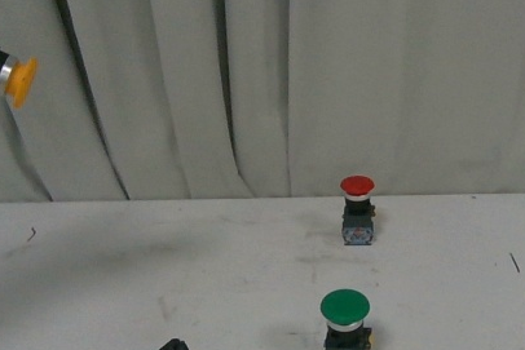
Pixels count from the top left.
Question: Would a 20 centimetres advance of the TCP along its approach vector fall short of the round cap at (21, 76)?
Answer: yes

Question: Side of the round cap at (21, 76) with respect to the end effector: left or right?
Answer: left

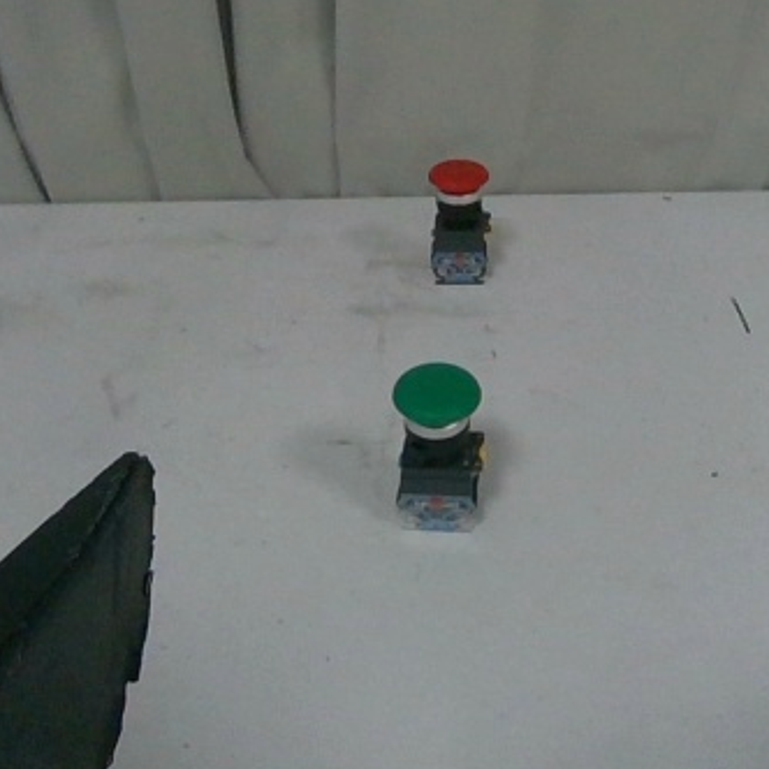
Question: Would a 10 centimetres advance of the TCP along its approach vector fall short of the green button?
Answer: yes

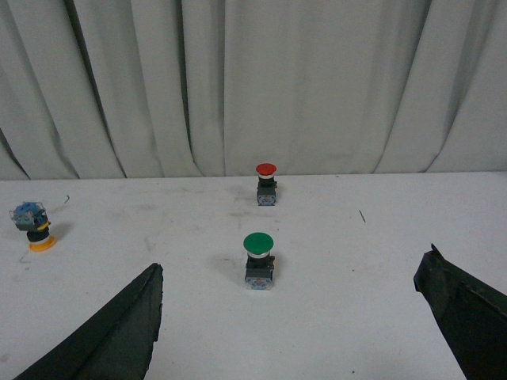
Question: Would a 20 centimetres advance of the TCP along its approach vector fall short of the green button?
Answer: yes

